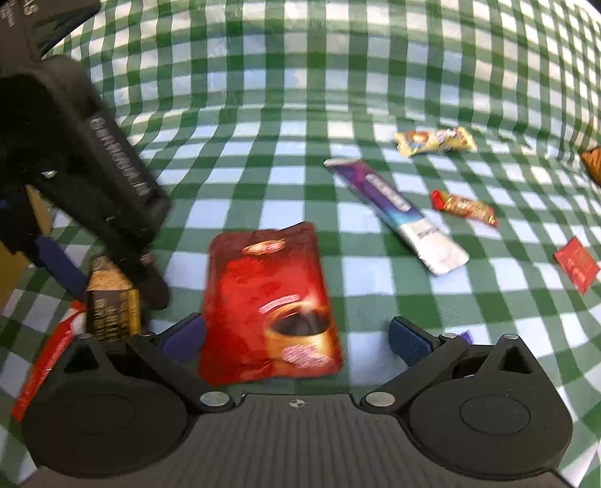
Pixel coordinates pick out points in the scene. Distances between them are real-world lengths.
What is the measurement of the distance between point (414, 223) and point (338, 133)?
185 mm

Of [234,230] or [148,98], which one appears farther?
[148,98]

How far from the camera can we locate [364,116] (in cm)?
35.9

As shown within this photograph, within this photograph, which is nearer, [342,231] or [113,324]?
[113,324]

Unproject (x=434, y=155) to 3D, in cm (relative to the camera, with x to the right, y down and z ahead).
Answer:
(17.0, -11.9, 30.7)

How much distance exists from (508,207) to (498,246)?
0.082m

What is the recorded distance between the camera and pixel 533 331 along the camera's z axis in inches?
5.47

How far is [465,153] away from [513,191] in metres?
0.089

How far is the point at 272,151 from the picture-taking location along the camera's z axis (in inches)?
11.63

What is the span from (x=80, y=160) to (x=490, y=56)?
1.766 ft

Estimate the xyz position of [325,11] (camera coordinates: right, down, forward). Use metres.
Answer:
(0.040, -0.353, 0.300)

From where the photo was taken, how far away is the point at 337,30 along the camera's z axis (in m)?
0.315

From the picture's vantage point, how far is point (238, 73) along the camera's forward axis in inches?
14.08

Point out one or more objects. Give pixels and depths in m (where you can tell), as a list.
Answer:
- long purple sachet (394,214): 0.216 m
- yellow wrapped bar (436,141): 0.307 m
- red-gold candy (464,207): 0.231 m
- red coffee pouch (269,304): 0.158 m
- green checked cloth (301,113): 0.362 m
- small red packet (577,263)

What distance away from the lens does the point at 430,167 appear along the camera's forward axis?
0.936 feet

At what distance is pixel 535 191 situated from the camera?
26.4cm

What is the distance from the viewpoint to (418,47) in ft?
1.032

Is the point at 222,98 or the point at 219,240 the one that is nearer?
the point at 219,240
